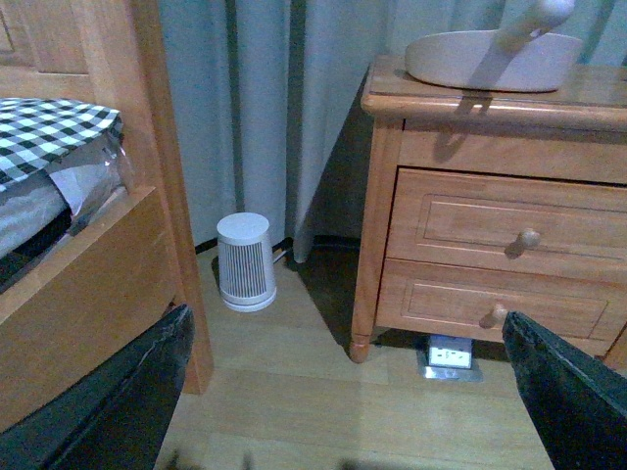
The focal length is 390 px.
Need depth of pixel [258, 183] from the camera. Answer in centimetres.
About 87.5 centimetres from the camera.
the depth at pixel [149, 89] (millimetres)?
Pixel [149, 89] sits about 418 millimetres away.
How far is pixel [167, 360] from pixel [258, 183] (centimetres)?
It comes to 81.2 centimetres.
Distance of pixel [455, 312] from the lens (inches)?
25.2 inches, roughly.
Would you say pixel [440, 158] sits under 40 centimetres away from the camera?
Nope.
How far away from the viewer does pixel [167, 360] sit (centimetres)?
The camera is 8.3 centimetres from pixel [167, 360].
